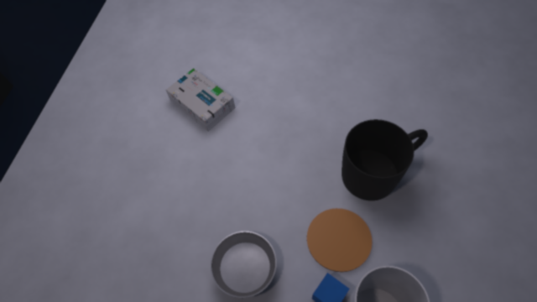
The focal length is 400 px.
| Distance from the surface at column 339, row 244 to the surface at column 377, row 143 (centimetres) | 15.4 centimetres |
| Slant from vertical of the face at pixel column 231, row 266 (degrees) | 90° |
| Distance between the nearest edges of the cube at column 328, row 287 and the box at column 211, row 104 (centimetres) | 28.1 centimetres |
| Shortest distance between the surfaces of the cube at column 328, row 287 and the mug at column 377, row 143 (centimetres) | 11.8 centimetres |
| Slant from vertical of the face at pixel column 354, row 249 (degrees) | 90° |
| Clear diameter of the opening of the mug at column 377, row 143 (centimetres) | 8.3 centimetres |
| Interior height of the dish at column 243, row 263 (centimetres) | 1.9 centimetres |
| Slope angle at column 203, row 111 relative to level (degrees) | 0° |
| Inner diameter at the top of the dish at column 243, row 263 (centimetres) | 7.9 centimetres |
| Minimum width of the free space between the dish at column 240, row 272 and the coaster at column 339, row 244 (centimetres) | 4.8 centimetres |
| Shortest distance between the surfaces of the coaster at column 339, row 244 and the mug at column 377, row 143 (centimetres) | 2.4 centimetres |
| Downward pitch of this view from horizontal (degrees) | 60° |
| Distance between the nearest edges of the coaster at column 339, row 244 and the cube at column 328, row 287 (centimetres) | 1.2 centimetres |
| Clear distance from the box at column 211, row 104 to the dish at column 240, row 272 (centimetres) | 18.0 centimetres |
